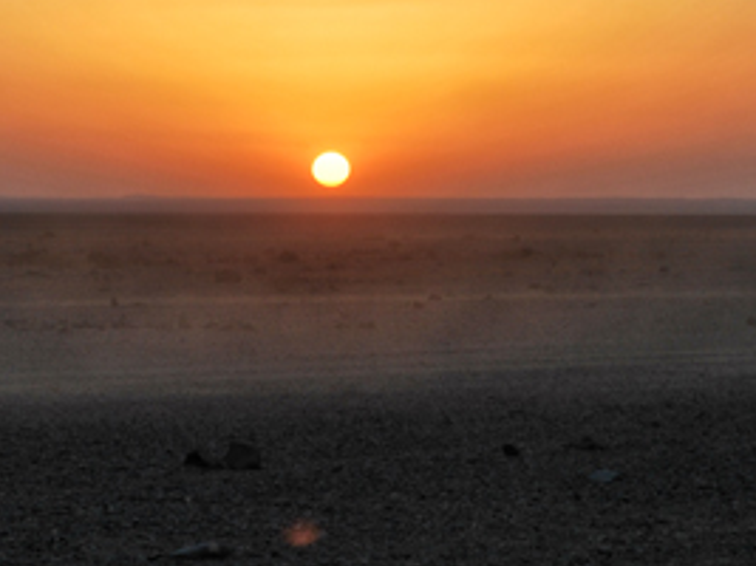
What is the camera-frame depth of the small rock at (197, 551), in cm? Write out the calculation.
Opposite edges: (172, 552), (231, 551)
True size parallel to the image plane ≈ 35.3 cm
Size in pixels = sqrt((231 - 172)^2 + (552 - 551)^2) = 59 px
Focal length ≈ 1730 px
Depth = focal length * true size / size in pixels = 1730 * 35.3 / 59 = 1035.1 cm
